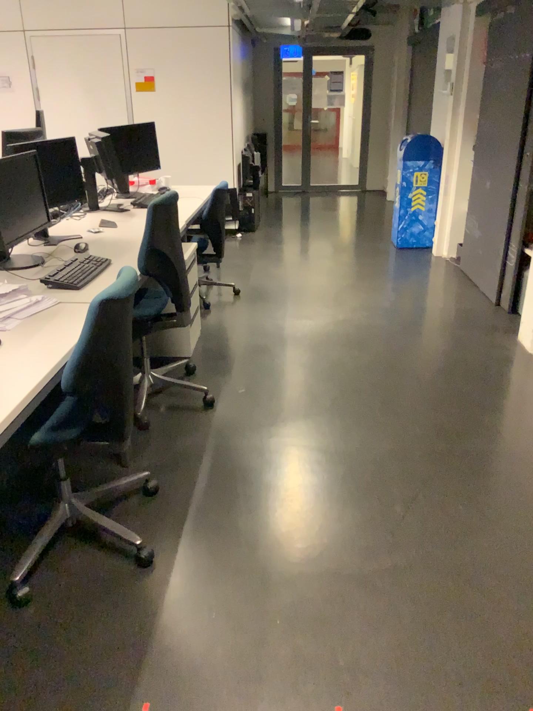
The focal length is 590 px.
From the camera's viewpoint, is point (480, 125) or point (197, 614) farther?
point (480, 125)

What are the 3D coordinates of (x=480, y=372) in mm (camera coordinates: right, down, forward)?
(1226, 139, 3359)

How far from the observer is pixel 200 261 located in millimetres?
4469

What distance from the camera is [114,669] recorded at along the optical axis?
1.63m

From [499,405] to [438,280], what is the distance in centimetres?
218

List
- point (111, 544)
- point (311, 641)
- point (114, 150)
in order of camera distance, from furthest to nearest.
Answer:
point (114, 150)
point (111, 544)
point (311, 641)

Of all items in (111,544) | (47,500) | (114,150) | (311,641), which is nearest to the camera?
(311,641)

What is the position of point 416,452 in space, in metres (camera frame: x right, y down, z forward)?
(0.67, 0.46, 2.60)

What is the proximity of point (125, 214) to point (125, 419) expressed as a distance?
86.6 inches

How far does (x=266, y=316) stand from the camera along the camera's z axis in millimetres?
4191

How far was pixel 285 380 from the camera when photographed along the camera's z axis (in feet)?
10.7

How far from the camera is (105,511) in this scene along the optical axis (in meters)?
2.25

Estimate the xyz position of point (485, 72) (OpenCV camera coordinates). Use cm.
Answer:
(163, -204, 436)

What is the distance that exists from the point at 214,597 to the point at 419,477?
101 centimetres

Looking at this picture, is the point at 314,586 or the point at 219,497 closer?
the point at 314,586

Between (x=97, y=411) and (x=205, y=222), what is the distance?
9.37 ft

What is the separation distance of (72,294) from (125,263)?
1.78 feet

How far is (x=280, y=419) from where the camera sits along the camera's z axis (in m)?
2.88

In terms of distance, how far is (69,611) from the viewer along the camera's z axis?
1818 millimetres

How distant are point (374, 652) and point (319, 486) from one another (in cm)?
79

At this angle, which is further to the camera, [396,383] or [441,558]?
[396,383]

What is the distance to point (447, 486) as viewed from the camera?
7.78ft

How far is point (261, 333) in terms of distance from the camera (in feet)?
12.8
